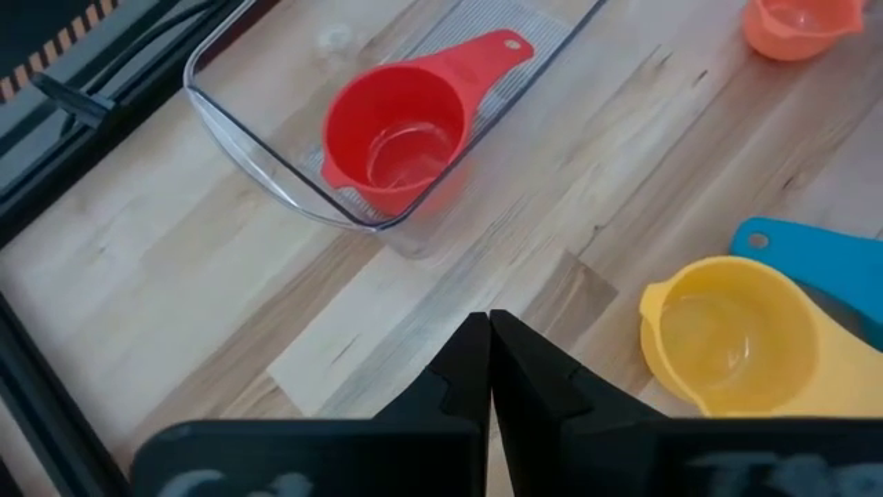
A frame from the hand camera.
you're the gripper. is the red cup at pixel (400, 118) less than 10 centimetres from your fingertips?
Nope.
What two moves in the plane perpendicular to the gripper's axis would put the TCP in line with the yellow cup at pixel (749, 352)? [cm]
Move the gripper 16.0 centimetres to the right and 8.2 centimetres down.
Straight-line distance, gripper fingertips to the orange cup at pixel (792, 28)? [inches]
12.0 inches away.
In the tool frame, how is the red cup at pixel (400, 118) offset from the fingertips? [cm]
The fingertips will meet the red cup at pixel (400, 118) after a gripper-frame move of 4.2 centimetres to the left, 3.8 centimetres up and 22.5 centimetres forward.
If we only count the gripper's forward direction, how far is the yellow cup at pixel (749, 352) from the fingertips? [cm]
About 11.8 centimetres, forward only.
